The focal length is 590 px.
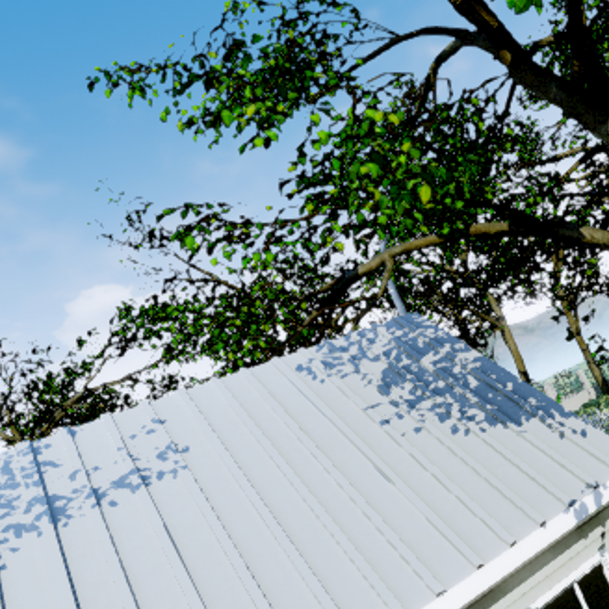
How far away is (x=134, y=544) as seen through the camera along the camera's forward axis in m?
6.68

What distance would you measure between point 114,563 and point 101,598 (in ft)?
1.19

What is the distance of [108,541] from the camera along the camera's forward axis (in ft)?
22.0

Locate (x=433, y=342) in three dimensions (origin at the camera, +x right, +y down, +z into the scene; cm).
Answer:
(219, 65, 968)

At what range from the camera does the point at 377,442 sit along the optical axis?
7.70 m

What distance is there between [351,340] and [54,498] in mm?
4722

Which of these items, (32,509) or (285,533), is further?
(32,509)

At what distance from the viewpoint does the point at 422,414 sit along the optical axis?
811 centimetres

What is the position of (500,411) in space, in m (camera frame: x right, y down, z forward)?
(2.78, 1.53, 8.01)

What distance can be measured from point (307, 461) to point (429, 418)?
5.86ft

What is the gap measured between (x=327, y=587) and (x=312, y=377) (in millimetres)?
3665

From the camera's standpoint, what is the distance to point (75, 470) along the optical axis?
7750mm

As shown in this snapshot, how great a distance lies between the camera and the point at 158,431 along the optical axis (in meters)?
8.27

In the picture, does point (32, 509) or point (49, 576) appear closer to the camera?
point (49, 576)

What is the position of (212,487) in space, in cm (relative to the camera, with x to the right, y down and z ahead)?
(-101, 217, 731)

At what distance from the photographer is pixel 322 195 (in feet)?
27.4

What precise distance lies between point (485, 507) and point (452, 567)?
2.99ft

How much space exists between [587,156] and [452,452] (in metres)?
12.4

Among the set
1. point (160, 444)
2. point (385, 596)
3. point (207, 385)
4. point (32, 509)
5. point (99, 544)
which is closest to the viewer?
point (385, 596)

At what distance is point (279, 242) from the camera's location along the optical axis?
8.21 m

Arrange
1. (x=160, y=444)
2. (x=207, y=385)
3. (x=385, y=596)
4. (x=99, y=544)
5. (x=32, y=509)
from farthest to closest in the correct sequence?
(x=207, y=385) > (x=160, y=444) > (x=32, y=509) > (x=99, y=544) > (x=385, y=596)

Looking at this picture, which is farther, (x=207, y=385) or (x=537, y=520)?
(x=207, y=385)

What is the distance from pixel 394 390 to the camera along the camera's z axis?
8671 mm
